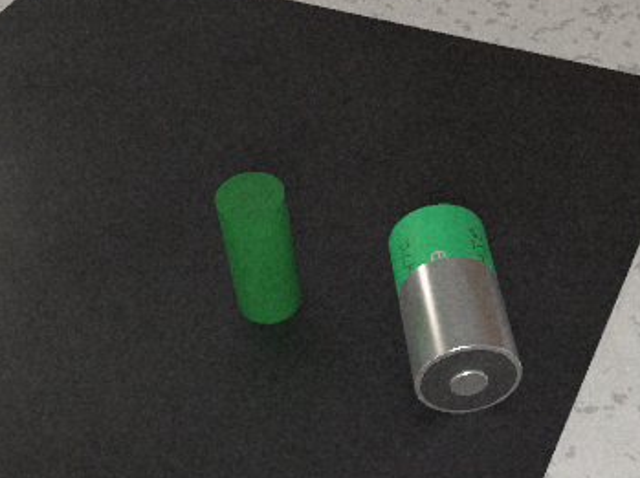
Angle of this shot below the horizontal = 45 deg
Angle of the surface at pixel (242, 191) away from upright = 90 deg
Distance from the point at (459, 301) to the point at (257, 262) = 2.7 inches
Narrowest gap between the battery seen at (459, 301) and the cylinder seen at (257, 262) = 1.3 inches
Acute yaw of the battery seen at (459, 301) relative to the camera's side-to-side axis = 85 deg
